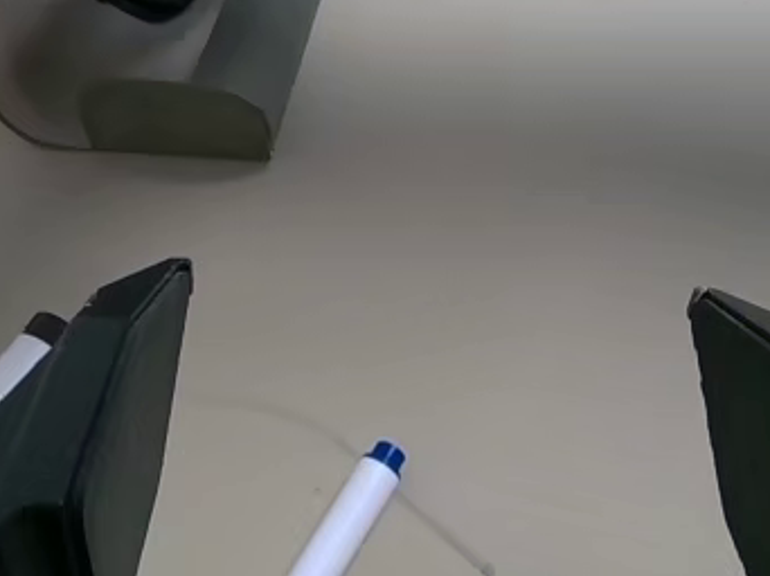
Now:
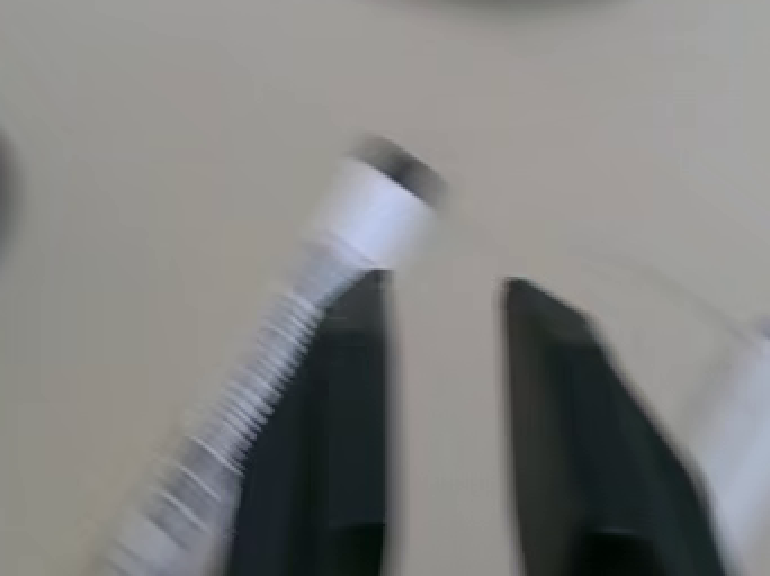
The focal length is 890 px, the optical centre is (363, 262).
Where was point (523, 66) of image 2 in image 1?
[176, 248]
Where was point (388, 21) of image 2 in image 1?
[67, 220]
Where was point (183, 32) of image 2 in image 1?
out of view
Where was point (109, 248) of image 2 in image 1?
out of view
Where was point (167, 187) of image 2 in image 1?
out of view
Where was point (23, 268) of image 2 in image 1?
out of view
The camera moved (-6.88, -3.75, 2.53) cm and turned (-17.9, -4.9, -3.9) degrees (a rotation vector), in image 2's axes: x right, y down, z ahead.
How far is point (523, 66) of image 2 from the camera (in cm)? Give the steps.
Match in image 1: (176, 248)
Lens distortion: small
With the camera's turn undone = (176, 248) rotated by (17.9, 4.9, 3.9) degrees = (258, -50)
Disparity in x = 258 − 523 = -265 px
Pixels from centre = 258 − 363 = -105 px
Depth = (focal length × move right − pixels from centre × move ahead) / disparity = (890 × (-6.88) − (-105) × 2.53) / (-265) = (-6123.2 − (-265.65)) / (-265) = -5857.55 / (-265) = 22.1 cm
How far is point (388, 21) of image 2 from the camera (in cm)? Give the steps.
Match in image 1: (67, 220)
Lens distortion: small
With the camera's turn undone = (67, 220) rotated by (17.9, 4.9, 3.9) degrees = (146, -87)
Disparity in x = 146 − 388 = -242 px
Pixels from centre = 146 − 363 = -217 px
Depth = (focal length × move right − pixels from centre × move ahead) / disparity = (890 × (-6.88) − (-217) × 2.53) / (-242) = (-6123.2 − (-549.01)) / (-242) = -5574.19 / (-242) = 23.0 cm
